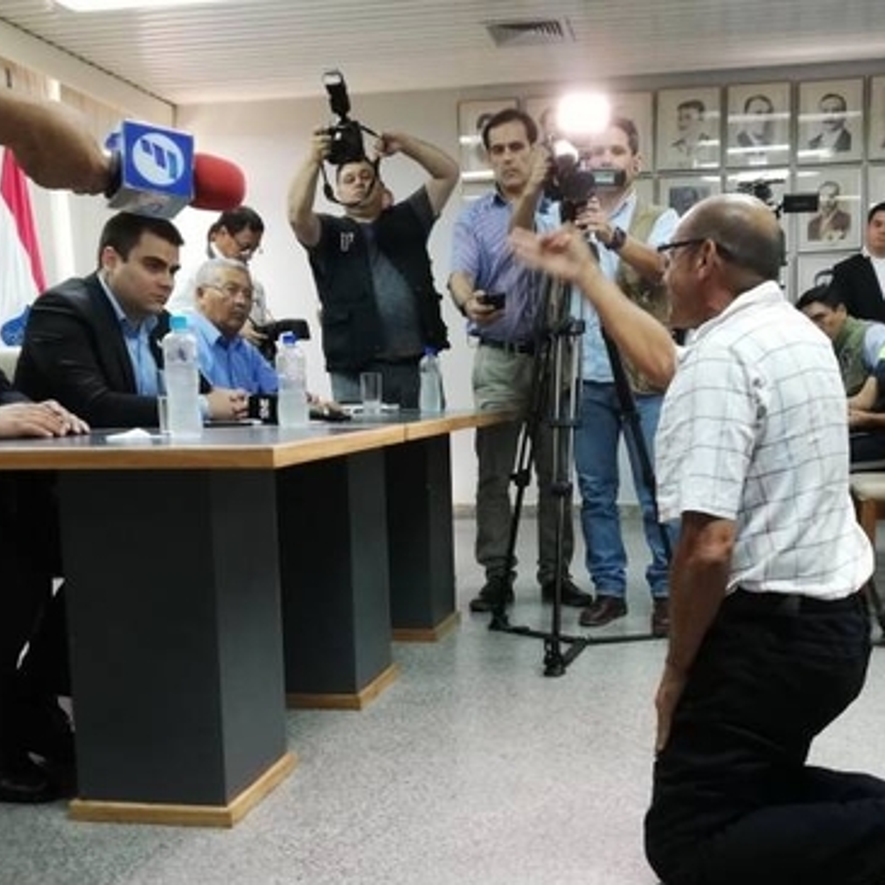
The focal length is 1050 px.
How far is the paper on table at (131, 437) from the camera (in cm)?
190.7
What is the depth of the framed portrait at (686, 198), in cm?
521.1
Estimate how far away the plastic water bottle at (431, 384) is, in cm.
338.9
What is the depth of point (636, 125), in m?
5.203
